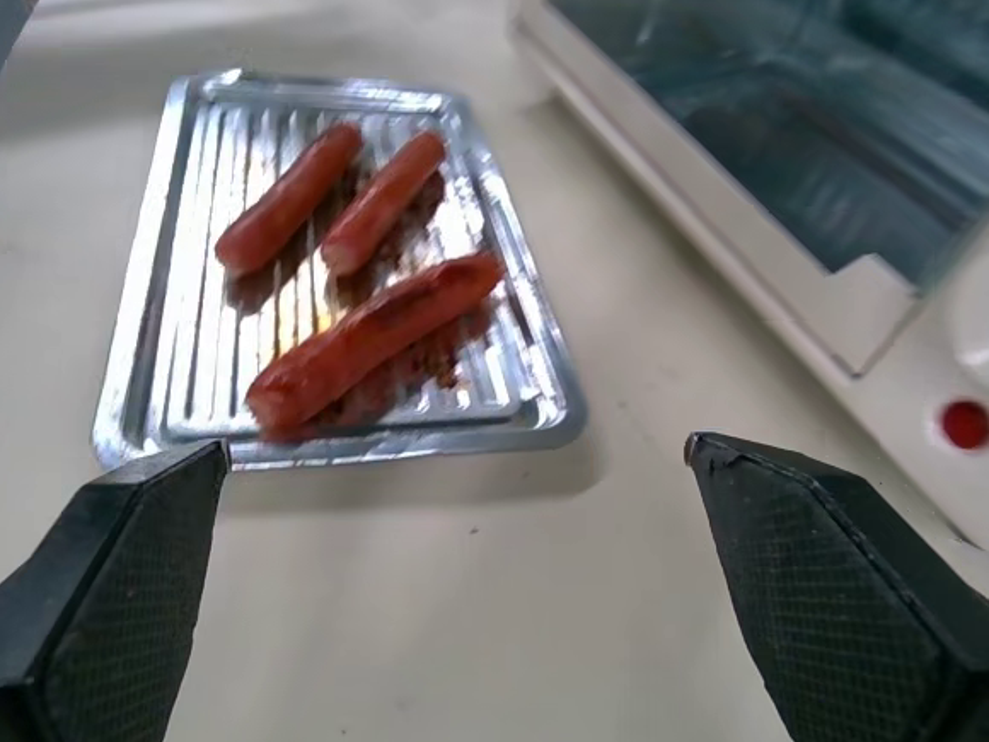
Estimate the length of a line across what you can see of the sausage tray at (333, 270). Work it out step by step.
Actual size ≈ 14.8 cm
Opposite edges: (129, 268), (536, 273)
Size in pixels = √((536 - 129)² + (273 - 268)²) = 407 px
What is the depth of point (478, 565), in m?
0.19
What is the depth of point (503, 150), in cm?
32.7
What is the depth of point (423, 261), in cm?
25.6
